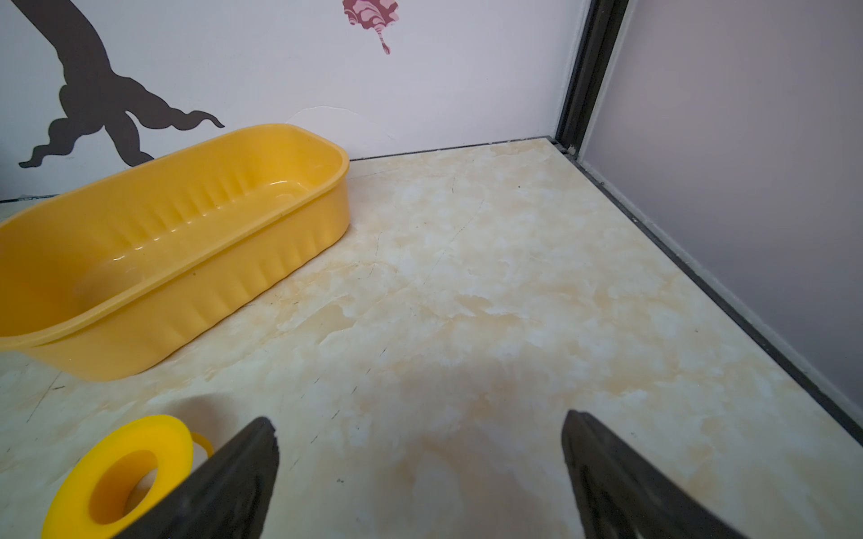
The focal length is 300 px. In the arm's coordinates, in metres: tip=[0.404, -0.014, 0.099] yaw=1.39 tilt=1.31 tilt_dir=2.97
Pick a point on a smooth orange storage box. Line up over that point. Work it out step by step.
Smooth orange storage box: at (142, 255)
Going straight down, the gripper lands at: (433, 508)
Gap right in the image ≈ -0.269 m
Gap up in the image ≈ 0.176 m
Image right, in the arm's axes = (cos(yaw), sin(yaw)) = (cos(1.39), sin(1.39)) = (0.180, 0.984)
Image up, in the arm's axes = (-sin(yaw), cos(yaw)) = (-0.984, 0.180)
Move = gap right * image right + gap up * image up = -0.269 * (0.180, 0.984) + 0.176 * (-0.984, 0.180) = (-0.222, -0.233) m
New position = tip + move = (0.404, -0.014) + (-0.222, -0.233) = (0.182, -0.247) m
Length of the move = sqrt((-0.222)^2 + (-0.233)^2) = 0.322 m
Lined up to begin with (within 0.02 m)? 0.322 >= 0.02, so no
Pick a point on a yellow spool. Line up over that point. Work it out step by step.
Yellow spool: at (154, 444)
Going straight down, the gripper lands at: (433, 508)
Gap right in the image ≈ -0.142 m
Gap up in the image ≈ 0.020 m
Image right, in the arm's axes = (cos(yaw), sin(yaw)) = (cos(1.39), sin(1.39)) = (0.180, 0.984)
Image up, in the arm's axes = (-sin(yaw), cos(yaw)) = (-0.984, 0.180)
Move = gap right * image right + gap up * image up = -0.142 * (0.180, 0.984) + 0.020 * (-0.984, 0.180) = (-0.045, -0.136) m
New position = tip + move = (0.404, -0.014) + (-0.045, -0.136) = (0.359, -0.150) m
Length of the move = sqrt((-0.045)^2 + (-0.136)^2) = 0.143 m
Lined up to begin with (within 0.02 m)? 0.143 >= 0.02, so no
